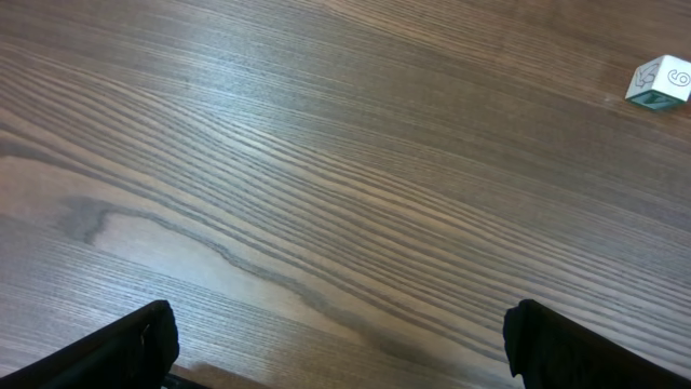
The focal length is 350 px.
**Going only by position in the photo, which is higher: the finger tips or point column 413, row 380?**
the finger tips

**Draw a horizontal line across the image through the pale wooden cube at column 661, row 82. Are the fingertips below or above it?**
below

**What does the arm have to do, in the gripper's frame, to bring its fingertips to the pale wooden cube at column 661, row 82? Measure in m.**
right: 0.252m, up: 0.031m, forward: 0.219m

